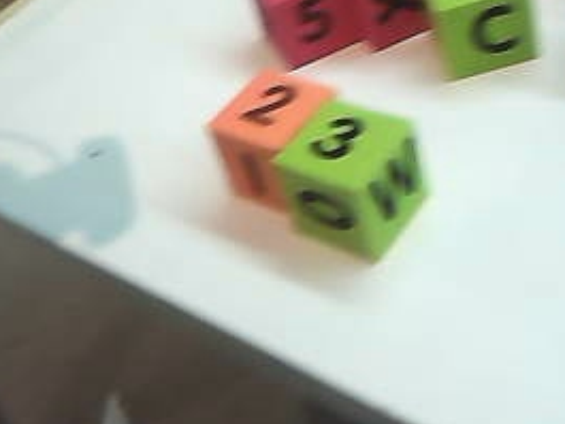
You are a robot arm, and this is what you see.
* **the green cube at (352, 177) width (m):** 0.073
